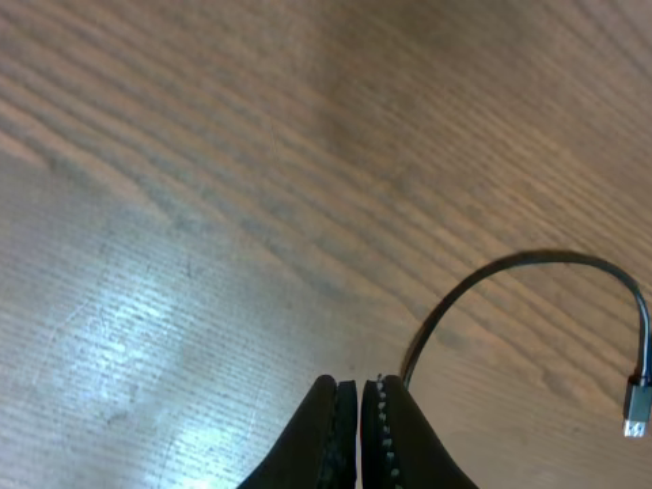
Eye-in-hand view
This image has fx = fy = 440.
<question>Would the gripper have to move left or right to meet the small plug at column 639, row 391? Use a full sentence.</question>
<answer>The small plug at column 639, row 391 lies to the gripper's right.</answer>
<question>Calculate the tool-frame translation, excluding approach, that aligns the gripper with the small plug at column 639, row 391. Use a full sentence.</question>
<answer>Aligning the claw with the small plug at column 639, row 391 in the end effector's frame takes 191 mm to the right and 150 mm down.</answer>
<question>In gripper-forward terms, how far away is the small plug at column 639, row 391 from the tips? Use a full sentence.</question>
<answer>The small plug at column 639, row 391 lies ahead of the gripper tips, along the gripper axis, by 155 mm.</answer>
